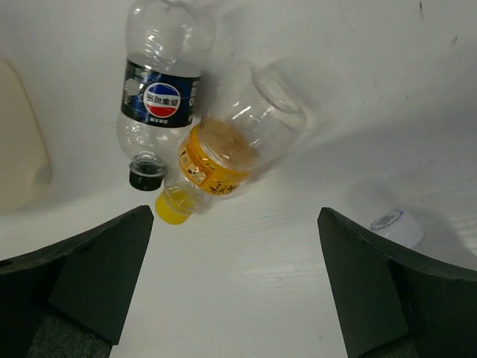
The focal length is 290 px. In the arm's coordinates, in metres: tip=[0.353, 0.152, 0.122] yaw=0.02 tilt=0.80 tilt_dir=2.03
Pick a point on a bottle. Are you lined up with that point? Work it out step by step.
Bottle: pixel (169, 33)
Going straight down, the gripper lands at: (288, 181)
Offset right in the picture ≈ -0.067 m
Offset up in the picture ≈ 0.105 m
Picture right, in the arm's axes = (cos(yaw), sin(yaw)) = (cos(0.02), sin(0.02)) = (1.000, 0.020)
Picture up, in the arm's axes = (-sin(yaw), cos(yaw)) = (-0.020, 1.000)
Move = offset right × picture right + offset up × picture up = -0.067 × (1.000, 0.020) + 0.105 × (-0.020, 1.000) = (-0.069, 0.104) m
New position = tip + move = (0.353, 0.152) + (-0.069, 0.104) = (0.284, 0.256) m
Distance to move = √((-0.069)² + 0.104²) = 0.125 m
Lined up (within 0.02 m)? 0.125 ≥ 0.02, so no
